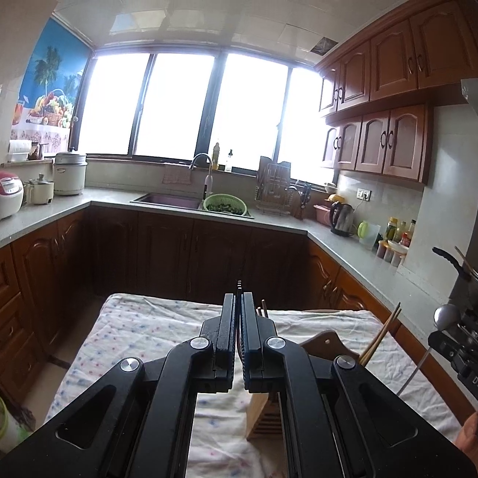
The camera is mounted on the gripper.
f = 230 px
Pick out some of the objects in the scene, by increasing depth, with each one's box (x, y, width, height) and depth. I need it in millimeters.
wooden chopsticks: [358, 302, 43, 64]; 249 mm
electric kettle: [329, 201, 25, 36]; 1458 mm
green plastic basket: [203, 194, 44, 22]; 1631 mm

